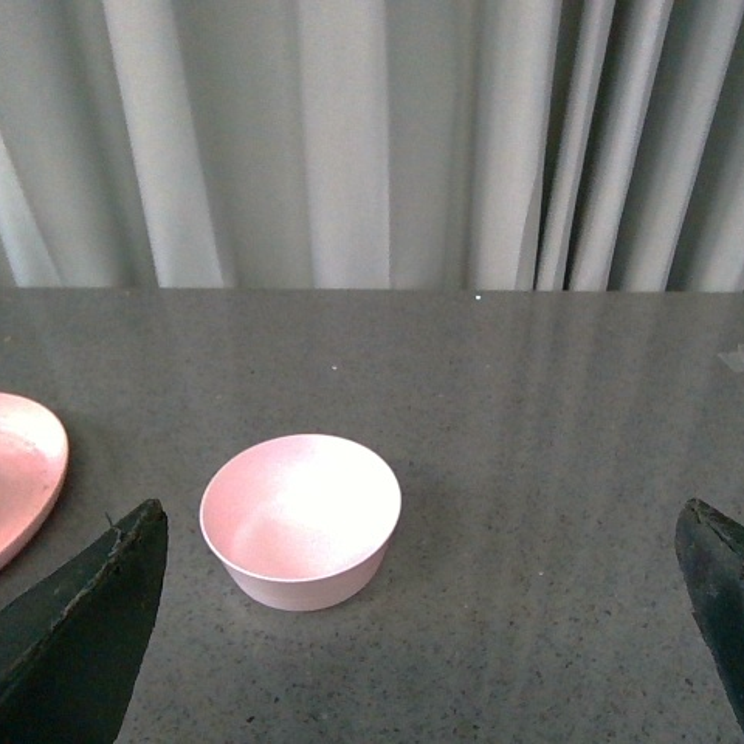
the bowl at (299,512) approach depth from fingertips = 24 cm.
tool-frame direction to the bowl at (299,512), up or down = Down.
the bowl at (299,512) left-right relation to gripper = Left.
